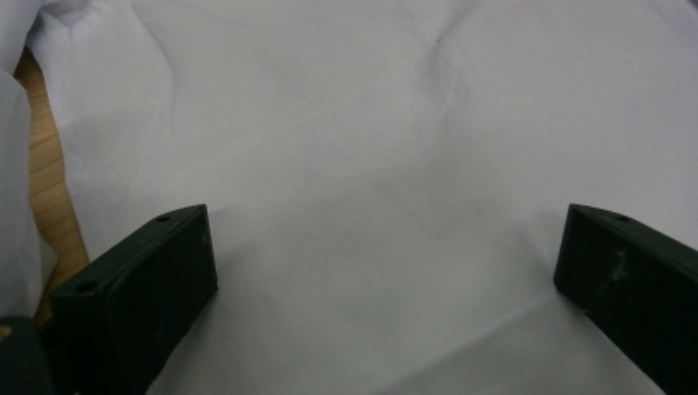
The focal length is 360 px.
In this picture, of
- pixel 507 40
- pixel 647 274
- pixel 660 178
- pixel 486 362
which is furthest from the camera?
pixel 507 40

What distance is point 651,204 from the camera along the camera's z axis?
105 mm

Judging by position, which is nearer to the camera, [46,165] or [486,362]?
[486,362]

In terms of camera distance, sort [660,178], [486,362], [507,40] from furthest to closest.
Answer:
1. [507,40]
2. [660,178]
3. [486,362]

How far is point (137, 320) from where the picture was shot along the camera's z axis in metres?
0.060

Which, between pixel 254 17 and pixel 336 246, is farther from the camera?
pixel 254 17

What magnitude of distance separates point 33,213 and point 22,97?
0.138 ft

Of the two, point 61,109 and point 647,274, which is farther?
point 61,109

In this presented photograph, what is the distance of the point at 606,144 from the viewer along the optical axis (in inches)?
4.49

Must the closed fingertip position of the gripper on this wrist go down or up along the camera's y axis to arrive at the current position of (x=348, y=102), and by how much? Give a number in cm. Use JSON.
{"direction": "up", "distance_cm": 4.0}

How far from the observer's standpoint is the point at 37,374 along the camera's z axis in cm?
4.4

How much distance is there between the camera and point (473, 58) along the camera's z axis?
0.127 metres

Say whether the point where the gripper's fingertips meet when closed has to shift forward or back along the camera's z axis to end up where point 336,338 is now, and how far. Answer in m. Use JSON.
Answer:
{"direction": "back", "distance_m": 0.024}

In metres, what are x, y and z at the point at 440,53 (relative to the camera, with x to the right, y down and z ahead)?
(0.033, -0.052, 0.128)

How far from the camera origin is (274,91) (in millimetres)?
123

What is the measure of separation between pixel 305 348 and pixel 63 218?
8.1 centimetres

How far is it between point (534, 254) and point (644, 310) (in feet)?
0.123

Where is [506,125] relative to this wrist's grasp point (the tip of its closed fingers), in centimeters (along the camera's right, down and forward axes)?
(4.2, -3.1, 0.3)

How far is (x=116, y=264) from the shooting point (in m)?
0.060

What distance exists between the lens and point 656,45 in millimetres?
128

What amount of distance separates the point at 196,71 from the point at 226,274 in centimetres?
7.4

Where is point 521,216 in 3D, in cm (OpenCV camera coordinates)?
(5.0, 0.5, 10.4)

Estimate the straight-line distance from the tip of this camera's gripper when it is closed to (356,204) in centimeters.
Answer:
1.2

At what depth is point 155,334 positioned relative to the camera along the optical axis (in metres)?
0.065

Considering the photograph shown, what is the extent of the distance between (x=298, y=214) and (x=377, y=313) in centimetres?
3.6

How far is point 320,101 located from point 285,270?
5.8 cm

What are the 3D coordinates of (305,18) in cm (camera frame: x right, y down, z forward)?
(-1.7, -6.8, 13.6)
